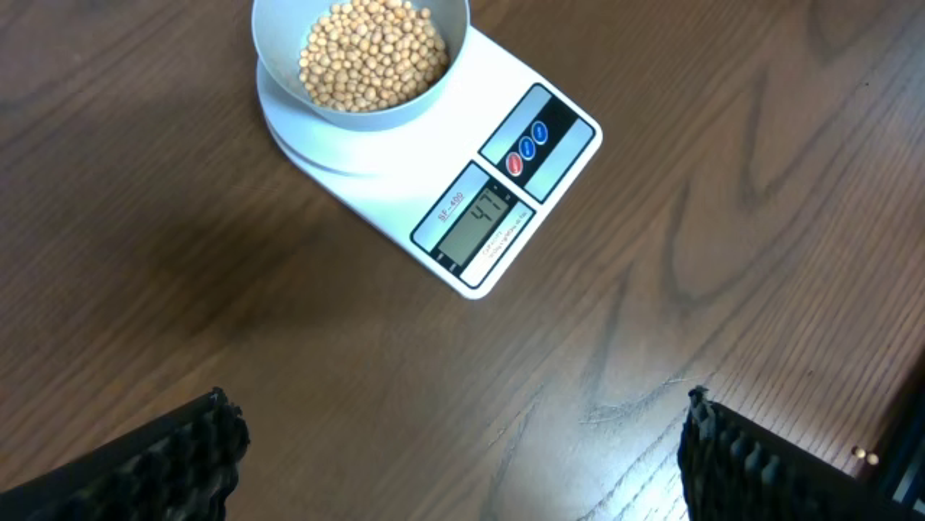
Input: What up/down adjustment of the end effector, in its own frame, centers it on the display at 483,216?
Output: down 3.7cm
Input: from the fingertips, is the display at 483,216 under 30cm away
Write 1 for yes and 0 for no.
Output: 1
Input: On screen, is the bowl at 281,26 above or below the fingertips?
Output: above
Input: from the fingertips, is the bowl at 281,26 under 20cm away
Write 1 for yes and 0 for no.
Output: 0
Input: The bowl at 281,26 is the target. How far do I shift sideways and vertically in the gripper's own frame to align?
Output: left 10.8cm, then up 7.5cm
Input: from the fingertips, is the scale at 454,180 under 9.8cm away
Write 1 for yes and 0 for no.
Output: 0
